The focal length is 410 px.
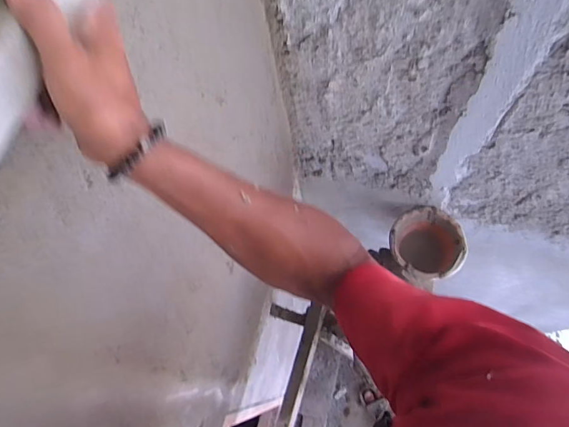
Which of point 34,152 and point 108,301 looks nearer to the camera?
point 34,152

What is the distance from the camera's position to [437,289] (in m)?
2.349

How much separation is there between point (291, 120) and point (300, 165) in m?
0.256

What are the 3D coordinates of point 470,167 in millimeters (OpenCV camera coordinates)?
(547, -136, 1144)

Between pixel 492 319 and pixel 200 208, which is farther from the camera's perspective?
pixel 200 208

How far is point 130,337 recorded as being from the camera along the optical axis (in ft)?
1.993

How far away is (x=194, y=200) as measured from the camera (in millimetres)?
338

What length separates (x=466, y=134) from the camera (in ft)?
3.229

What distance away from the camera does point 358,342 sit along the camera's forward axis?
34.0cm

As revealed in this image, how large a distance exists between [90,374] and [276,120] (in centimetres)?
74.1

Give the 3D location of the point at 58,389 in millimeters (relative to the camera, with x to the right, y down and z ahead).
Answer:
(-248, 196, 486)

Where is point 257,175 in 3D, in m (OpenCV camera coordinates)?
(-0.062, -0.092, 1.023)

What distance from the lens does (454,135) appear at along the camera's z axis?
3.293 ft

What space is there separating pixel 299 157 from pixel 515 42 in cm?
78.5

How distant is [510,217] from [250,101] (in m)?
1.037

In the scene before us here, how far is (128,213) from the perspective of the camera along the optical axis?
53.2cm

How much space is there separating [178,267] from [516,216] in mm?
1185

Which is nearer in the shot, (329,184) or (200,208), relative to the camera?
(200,208)

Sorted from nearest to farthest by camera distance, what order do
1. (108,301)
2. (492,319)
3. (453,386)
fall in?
(453,386), (492,319), (108,301)

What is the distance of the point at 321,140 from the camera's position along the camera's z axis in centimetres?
123.7

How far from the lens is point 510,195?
124.8 cm

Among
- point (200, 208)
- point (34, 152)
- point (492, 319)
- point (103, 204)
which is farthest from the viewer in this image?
point (103, 204)

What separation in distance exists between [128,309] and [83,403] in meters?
0.121
